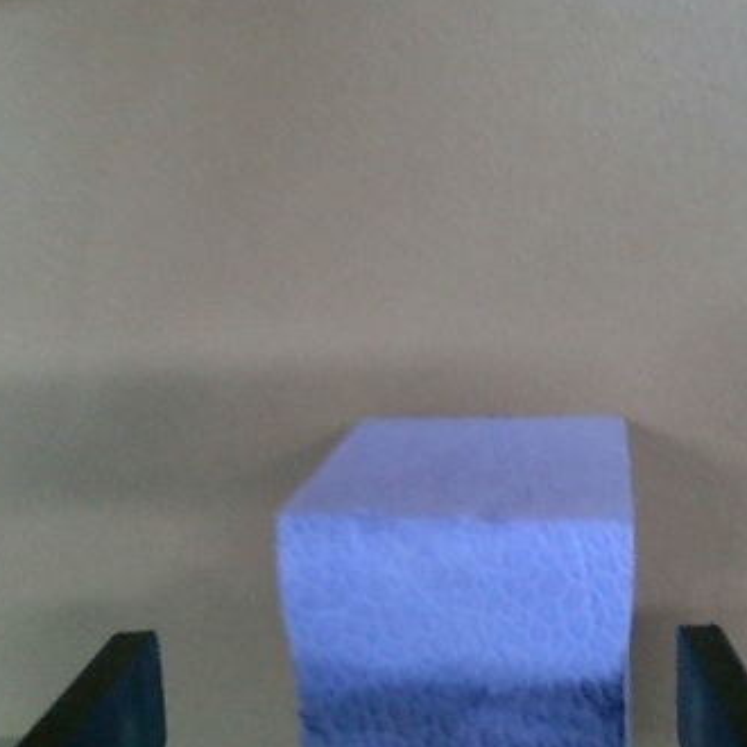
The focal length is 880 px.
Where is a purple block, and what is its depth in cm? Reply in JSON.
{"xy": [458, 553], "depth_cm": 13.1}
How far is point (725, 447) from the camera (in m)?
0.188
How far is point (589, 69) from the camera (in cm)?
17.7
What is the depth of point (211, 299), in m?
0.195
